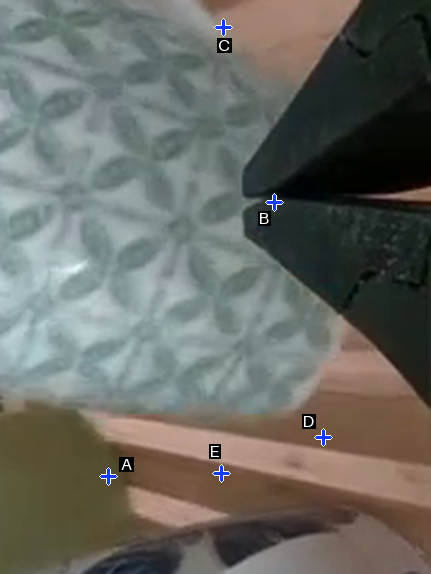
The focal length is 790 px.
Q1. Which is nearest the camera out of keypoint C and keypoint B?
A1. keypoint B

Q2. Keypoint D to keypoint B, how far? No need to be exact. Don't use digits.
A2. one hundred thirty-five millimetres

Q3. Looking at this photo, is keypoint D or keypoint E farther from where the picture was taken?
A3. keypoint E

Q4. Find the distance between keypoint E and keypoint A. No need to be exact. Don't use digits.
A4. fifty-six millimetres

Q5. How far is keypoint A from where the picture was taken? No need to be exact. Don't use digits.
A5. two hundred eighty-eight millimetres

